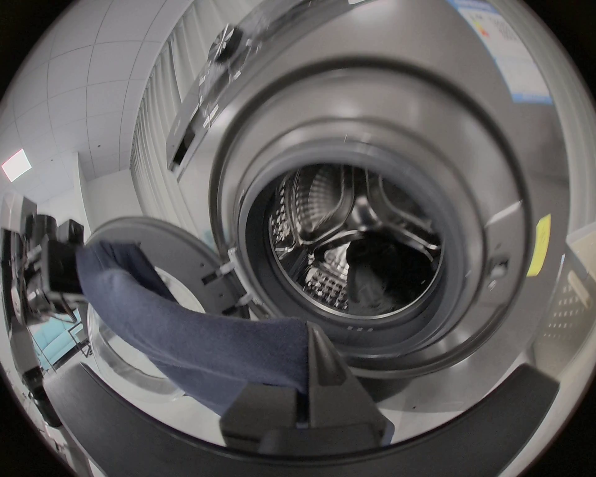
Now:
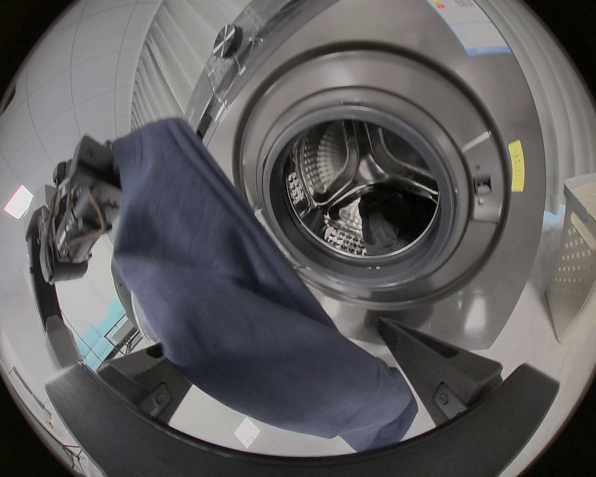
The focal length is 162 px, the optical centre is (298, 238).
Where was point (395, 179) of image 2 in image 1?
[388, 227]
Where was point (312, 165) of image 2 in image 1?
[304, 198]
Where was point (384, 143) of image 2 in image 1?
[382, 187]
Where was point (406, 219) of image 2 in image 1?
[397, 274]
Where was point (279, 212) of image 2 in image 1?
[256, 253]
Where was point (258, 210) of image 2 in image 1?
[233, 248]
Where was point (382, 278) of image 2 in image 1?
[363, 348]
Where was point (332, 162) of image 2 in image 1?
[325, 199]
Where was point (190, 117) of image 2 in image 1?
[176, 129]
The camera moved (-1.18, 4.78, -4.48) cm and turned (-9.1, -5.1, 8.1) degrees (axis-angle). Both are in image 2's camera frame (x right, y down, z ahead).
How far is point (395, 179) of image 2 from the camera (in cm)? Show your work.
Same point in image 1: (388, 227)
Lens distortion: too large to triangulate
Depth by eye ≈ 40.5 cm
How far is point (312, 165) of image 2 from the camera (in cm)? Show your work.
Same point in image 1: (304, 198)
Lens distortion: small
Corrected for the turn = (304, 198) rotated by (9.1, 5.1, -8.1) degrees = (311, 168)
Parallax in y = 168 − 165 = 3 px, too small to triangulate
Depth by eye ≈ 54.6 cm
